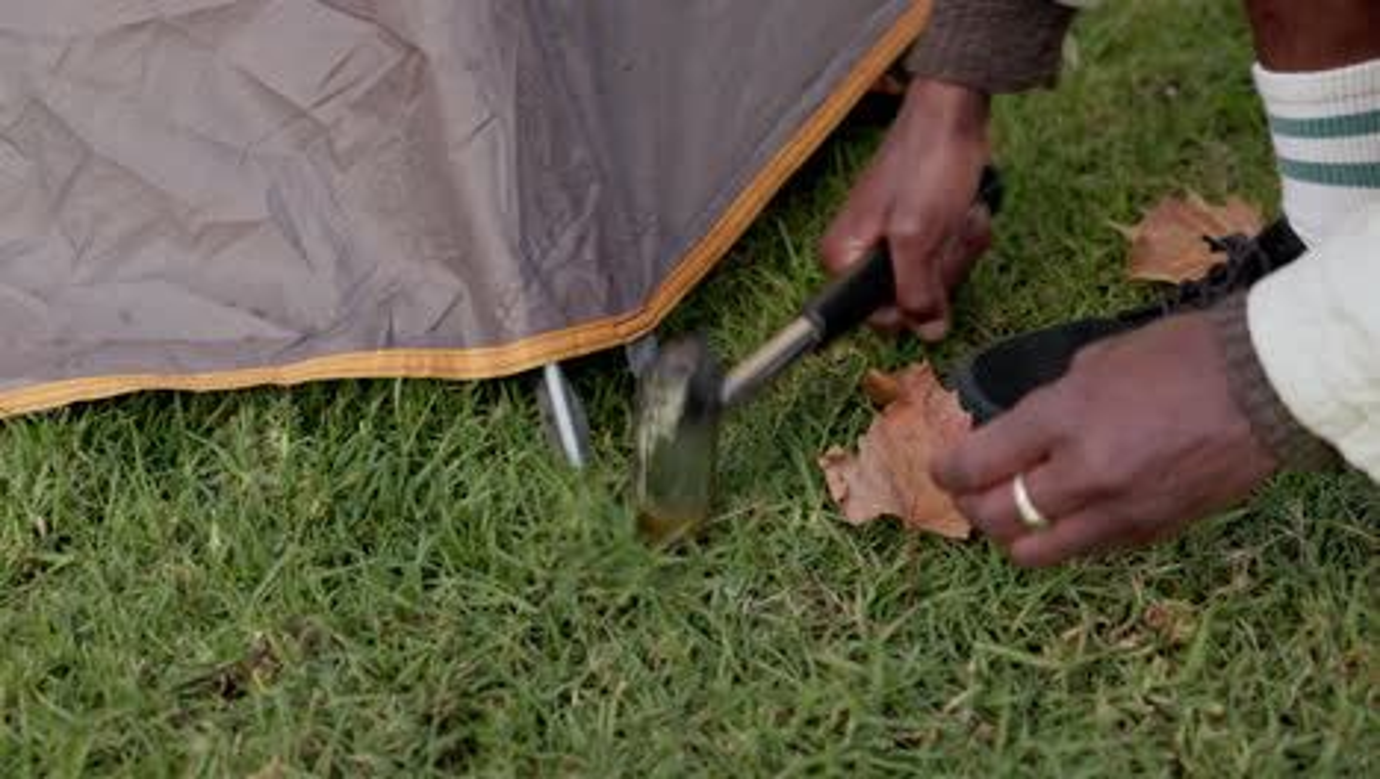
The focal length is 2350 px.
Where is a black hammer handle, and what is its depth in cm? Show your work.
Position in the image: (874, 278)
Opposite edges: (815, 329), (1001, 178)
Size in the image = sqrt((1001 - 815)^2 + (329 - 178)^2) = 240 px
Physical size ≈ 12.8 cm
Distance = focal length * physical size / size in the image = 2350 * 12.8 / 240 = 125.3 cm
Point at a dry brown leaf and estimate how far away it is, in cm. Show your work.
Position in the image: (900, 455)
Opposite edges: (886, 514), (924, 367)
Size in the image = sqrt((924 - 886)^2 + (514 - 367)^2) = 152 px
Physical size ≈ 8.0 cm
Distance = focal length * physical size / size in the image = 2350 * 8.0 / 152 = 123.7 cm
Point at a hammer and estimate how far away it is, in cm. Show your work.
Position in the image: (715, 390)
Opposite edges: (635, 488), (992, 169)
Size in the image = sqrt((992 - 635)^2 + (488 - 169)^2) = 479 px
Physical size ≈ 24.1 cm
Distance = focal length * physical size / size in the image = 2350 * 24.1 / 479 = 118.2 cm
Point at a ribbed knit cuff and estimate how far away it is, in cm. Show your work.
Position in the image: (1263, 393)
Opposite edges: (1213, 308), (1310, 470)
Size in the image = sqrt((1310 - 1213)^2 + (470 - 308)^2) = 189 px
Physical size ≈ 8.2 cm
Distance = focal length * physical size / size in the image = 2350 * 8.2 / 189 = 102.0 cm
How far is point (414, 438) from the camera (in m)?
1.289
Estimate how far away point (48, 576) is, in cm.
124.4
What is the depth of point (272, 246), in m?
1.279
